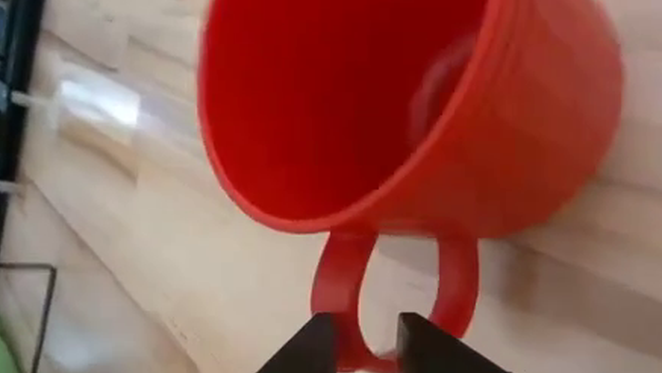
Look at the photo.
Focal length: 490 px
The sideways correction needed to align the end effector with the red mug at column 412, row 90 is 1.9 centimetres to the right.
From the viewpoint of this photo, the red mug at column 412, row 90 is 16.9 centimetres away.
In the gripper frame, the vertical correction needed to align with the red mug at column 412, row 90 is 4.7 centimetres up.
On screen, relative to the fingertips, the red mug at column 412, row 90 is higher.
